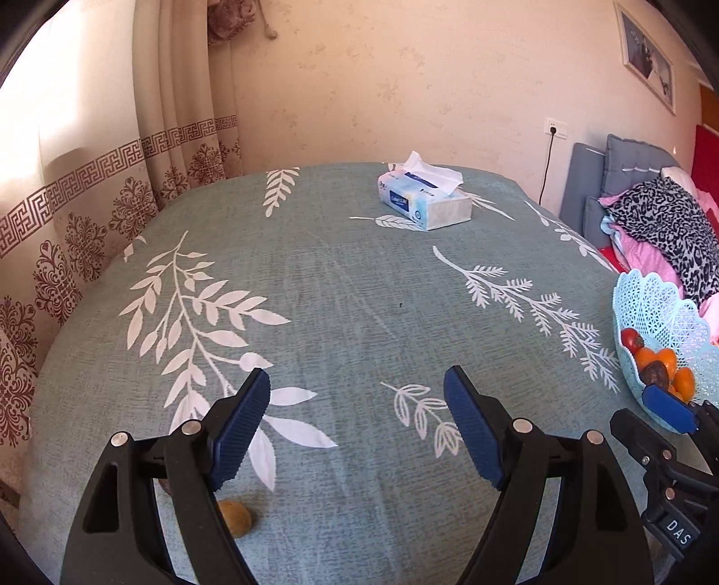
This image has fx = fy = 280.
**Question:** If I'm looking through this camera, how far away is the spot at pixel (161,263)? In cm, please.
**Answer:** 30.3cm.

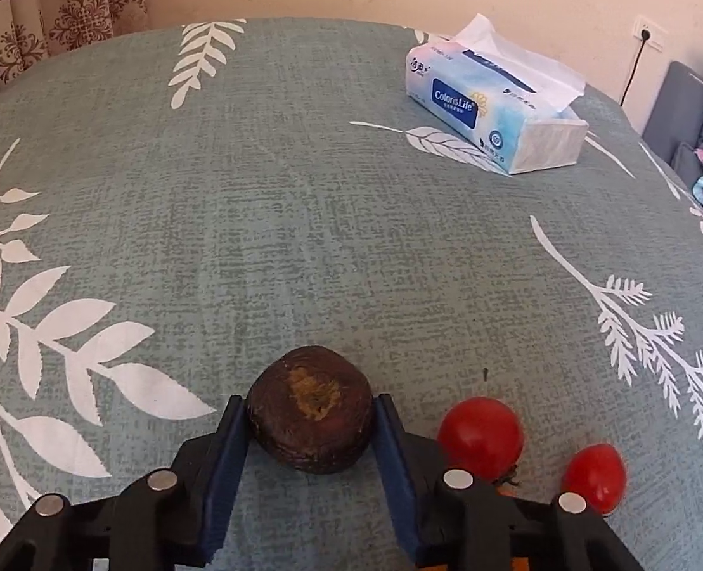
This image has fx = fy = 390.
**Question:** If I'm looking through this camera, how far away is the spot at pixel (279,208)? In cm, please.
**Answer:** 18.4cm.

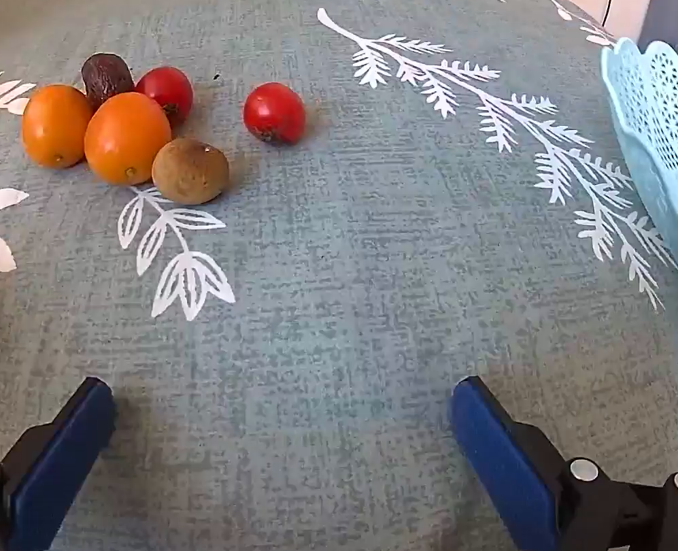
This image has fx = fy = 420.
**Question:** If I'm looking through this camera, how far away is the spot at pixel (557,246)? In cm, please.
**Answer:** 15.1cm.

